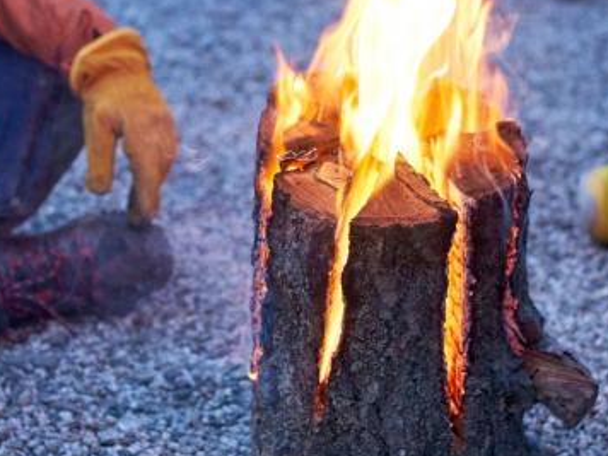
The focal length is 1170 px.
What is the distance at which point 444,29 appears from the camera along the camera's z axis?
80.6 inches

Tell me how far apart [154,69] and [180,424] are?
2.38m

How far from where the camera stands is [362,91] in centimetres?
202

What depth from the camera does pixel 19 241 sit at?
8.82 feet

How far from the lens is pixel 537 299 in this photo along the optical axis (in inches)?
113

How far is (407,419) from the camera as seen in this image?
186 centimetres

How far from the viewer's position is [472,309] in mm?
1835

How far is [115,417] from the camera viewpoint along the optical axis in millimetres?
2315

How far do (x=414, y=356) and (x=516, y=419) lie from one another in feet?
0.84

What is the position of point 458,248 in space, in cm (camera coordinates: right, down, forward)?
(24, 3, 183)

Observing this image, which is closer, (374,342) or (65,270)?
(374,342)

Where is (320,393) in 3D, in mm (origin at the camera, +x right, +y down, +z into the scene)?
(25, 260, 1853)

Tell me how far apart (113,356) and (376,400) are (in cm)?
88

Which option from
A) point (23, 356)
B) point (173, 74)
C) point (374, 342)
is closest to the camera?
point (374, 342)

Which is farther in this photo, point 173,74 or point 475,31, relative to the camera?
point 173,74

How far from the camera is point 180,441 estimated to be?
2231 mm

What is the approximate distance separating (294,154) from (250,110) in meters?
2.28

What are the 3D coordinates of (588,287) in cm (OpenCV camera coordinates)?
(70, 15, 291)

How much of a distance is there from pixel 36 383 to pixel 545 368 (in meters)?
1.06

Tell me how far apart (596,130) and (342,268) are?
2385 millimetres

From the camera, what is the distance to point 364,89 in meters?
2.02

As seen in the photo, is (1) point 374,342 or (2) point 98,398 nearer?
(1) point 374,342

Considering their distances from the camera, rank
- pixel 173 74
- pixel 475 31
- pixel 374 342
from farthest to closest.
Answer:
pixel 173 74, pixel 475 31, pixel 374 342
